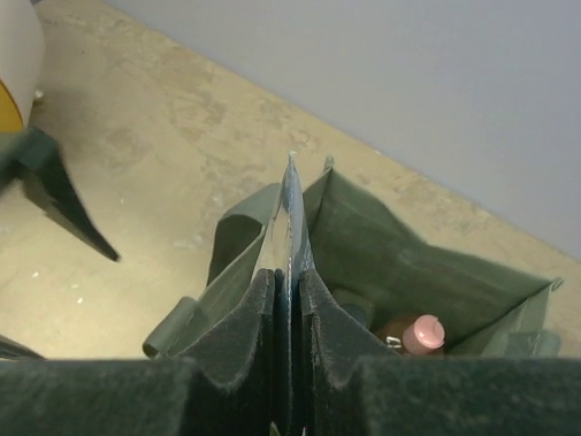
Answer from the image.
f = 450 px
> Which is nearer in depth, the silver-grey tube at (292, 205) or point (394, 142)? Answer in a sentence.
In the comparison between the silver-grey tube at (292, 205) and point (394, 142), the closer to the camera is the silver-grey tube at (292, 205).
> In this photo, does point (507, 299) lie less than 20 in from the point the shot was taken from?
yes
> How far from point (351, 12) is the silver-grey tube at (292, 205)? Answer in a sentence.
The 3D distance between the silver-grey tube at (292, 205) and point (351, 12) comes to 22.9 in.
